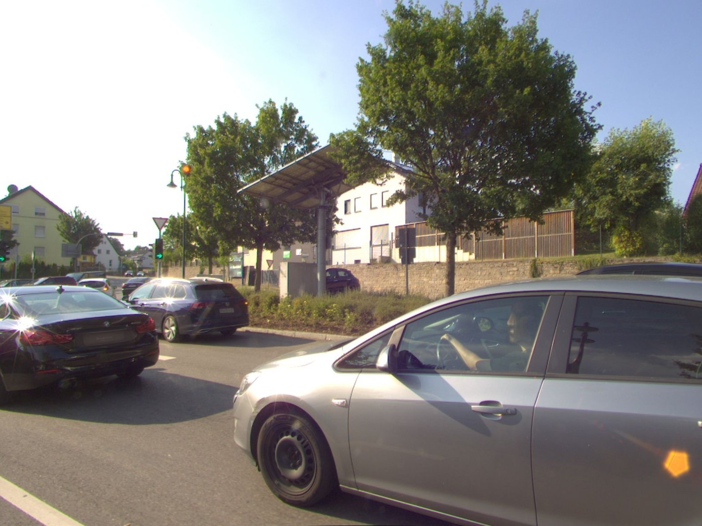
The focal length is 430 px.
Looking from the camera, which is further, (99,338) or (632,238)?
(632,238)

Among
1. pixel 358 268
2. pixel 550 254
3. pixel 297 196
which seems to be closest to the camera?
pixel 297 196

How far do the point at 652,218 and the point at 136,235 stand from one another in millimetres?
51686

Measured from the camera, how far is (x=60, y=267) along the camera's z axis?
2024 inches

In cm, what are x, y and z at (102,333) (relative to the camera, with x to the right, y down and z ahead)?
(-307, 84, 539)

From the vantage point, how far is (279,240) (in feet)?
57.7

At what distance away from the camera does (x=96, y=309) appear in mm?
5431

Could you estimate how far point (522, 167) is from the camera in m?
8.96

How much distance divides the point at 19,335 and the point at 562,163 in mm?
9050

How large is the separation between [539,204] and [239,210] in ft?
34.8

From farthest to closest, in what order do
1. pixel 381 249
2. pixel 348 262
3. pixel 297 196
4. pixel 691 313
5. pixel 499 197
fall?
1. pixel 348 262
2. pixel 381 249
3. pixel 297 196
4. pixel 499 197
5. pixel 691 313

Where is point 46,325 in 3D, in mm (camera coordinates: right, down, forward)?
(-3424, 673, 4911)

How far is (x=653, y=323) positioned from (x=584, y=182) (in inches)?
329

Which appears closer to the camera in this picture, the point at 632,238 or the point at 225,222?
the point at 225,222

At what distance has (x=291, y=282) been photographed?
1495 centimetres

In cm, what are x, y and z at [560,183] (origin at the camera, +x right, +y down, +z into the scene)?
(436, -158, 889)

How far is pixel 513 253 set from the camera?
85.4 feet

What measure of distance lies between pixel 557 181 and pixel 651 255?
15543 millimetres

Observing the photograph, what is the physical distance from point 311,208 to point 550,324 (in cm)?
1548

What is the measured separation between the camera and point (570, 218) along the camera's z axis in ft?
77.3

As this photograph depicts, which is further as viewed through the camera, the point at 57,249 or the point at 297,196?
the point at 57,249

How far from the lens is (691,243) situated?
1889 centimetres

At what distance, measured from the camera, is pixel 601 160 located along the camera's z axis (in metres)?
8.91
